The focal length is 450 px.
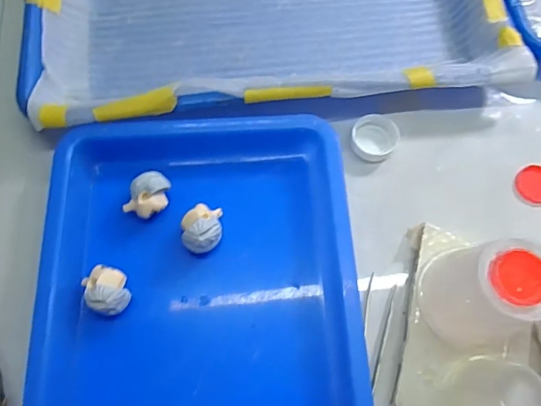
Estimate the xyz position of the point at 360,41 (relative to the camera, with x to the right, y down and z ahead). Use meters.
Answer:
(0.067, -0.121, 0.340)

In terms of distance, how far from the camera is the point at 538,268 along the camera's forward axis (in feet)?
0.69

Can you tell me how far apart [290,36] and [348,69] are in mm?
51

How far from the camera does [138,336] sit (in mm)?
255

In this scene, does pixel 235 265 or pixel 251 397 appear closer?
pixel 251 397

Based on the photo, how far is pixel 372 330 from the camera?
265mm

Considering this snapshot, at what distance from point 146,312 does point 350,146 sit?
16.7cm

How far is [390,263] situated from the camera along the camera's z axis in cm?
28.1

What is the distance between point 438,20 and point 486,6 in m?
0.04

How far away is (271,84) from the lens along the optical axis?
0.29 meters

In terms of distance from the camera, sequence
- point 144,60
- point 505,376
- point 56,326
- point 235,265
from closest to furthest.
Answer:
1. point 505,376
2. point 56,326
3. point 235,265
4. point 144,60

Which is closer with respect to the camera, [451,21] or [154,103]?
[154,103]

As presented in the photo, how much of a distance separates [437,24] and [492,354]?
0.773ft

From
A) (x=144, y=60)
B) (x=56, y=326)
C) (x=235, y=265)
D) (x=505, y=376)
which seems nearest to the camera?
(x=505, y=376)

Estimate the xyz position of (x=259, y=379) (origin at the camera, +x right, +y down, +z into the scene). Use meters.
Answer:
(-0.006, 0.099, 0.254)

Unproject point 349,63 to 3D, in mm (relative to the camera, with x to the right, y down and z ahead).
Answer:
(58, -103, 332)

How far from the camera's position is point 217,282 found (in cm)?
27.3

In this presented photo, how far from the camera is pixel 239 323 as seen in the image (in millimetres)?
266

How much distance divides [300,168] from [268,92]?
5.4 centimetres

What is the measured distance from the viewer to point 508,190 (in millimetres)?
298

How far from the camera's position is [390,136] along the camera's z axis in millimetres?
304

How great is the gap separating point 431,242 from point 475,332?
0.183 ft

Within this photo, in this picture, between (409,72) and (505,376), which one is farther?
(409,72)
